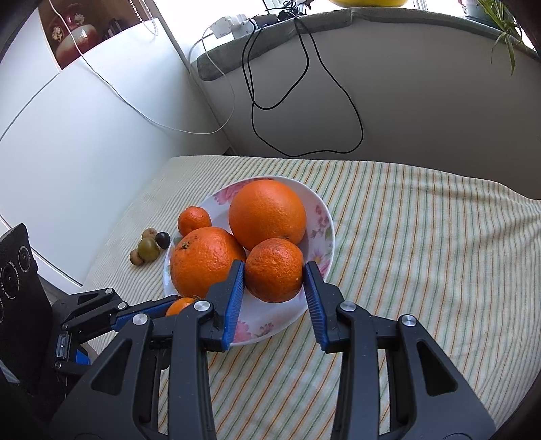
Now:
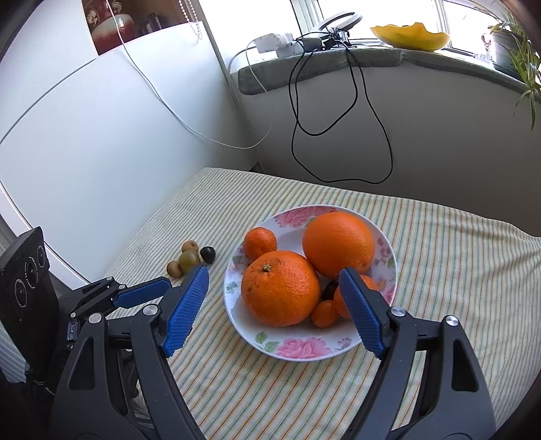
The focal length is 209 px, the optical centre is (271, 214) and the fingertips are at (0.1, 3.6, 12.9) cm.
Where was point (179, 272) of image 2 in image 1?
[139, 260]
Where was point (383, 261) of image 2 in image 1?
[321, 232]
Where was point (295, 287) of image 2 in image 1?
[206, 263]
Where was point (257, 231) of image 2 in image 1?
[188, 210]
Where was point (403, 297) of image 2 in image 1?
[354, 275]
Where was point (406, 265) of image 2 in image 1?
[360, 236]
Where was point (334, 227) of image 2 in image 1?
[250, 196]
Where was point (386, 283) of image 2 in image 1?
[322, 259]
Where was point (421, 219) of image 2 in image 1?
[381, 182]
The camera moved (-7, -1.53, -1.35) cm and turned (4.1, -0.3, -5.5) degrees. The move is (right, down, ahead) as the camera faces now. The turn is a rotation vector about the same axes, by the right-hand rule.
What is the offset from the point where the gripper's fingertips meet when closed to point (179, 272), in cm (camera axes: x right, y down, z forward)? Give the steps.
In image 1: (139, 260)
Lens distortion: too large to triangulate
Estimated depth ≈ 27.1 cm
Right of the camera ≈ -13.3 cm
Down from the camera ≈ 8.4 cm
Offset = (right, down, depth) − fingertips = (-13.3, 8.4, 27.1) − (0.1, 3.6, 12.9) = (-13.4, 4.8, 14.2) cm
Between the fingers? no
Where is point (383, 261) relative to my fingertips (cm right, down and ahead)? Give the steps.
In image 1: (321, 232)
Lens distortion: too large to triangulate
Estimated depth ≈ 17.8 cm
Right of the camera ≈ 10.9 cm
Down from the camera ≈ 4.6 cm
Offset = (right, down, depth) − fingertips = (10.9, 4.6, 17.8) − (0.1, 3.6, 12.9) = (10.8, 1.0, 4.9) cm
Between the fingers? no
